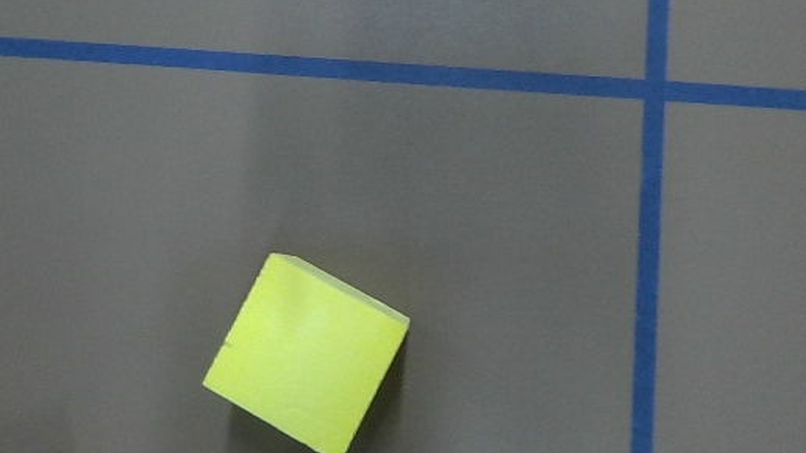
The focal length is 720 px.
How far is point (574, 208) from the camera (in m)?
0.345
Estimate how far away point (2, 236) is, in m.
0.363
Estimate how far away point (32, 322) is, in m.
0.357
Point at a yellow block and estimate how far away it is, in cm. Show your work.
Position in the image: (305, 356)
Edges: (237, 318), (376, 390)
Span in pixels = sqrt((376 - 237)^2 + (390 - 318)^2) = 157 px
Actual span: about 6.1 cm
Depth = focal length * actual span / span in pixels = 720 * 6.1 / 157 = 28.0 cm
